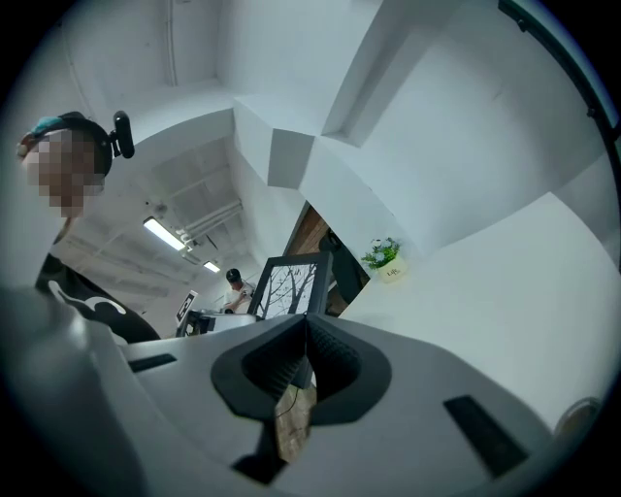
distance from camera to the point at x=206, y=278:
16 feet
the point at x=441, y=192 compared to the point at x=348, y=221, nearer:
the point at x=441, y=192
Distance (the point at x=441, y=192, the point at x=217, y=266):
18 feet
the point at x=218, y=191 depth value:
8 feet
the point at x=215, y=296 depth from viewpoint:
15 feet
